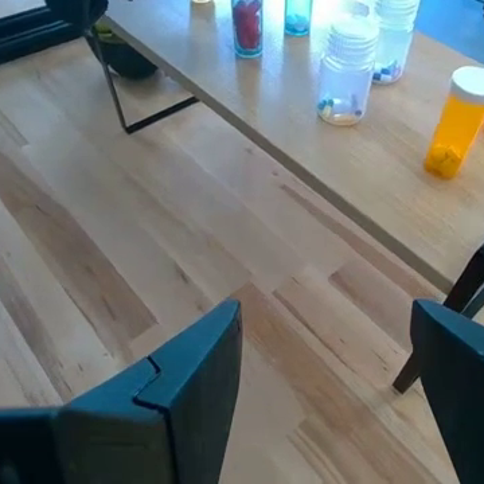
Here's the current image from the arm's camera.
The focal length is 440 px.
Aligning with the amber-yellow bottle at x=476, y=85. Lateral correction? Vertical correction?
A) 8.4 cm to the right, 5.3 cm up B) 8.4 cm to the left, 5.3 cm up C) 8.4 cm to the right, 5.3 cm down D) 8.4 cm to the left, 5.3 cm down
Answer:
A
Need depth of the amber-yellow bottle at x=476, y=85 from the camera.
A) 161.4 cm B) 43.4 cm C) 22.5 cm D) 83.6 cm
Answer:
C
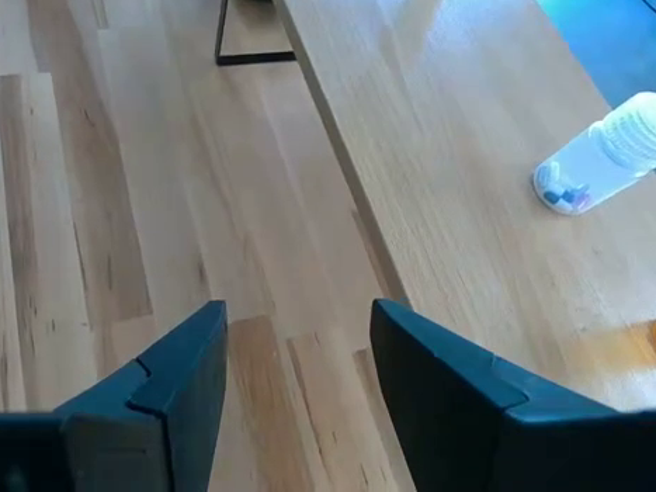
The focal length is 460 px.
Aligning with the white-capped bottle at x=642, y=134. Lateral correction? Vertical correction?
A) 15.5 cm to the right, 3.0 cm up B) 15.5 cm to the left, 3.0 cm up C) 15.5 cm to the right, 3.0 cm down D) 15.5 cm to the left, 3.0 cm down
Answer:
A
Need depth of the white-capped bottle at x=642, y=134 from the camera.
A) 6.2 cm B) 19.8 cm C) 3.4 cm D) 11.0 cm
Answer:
B
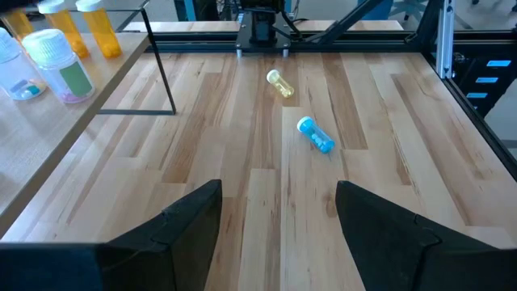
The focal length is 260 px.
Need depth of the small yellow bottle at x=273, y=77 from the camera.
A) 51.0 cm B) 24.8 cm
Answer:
A
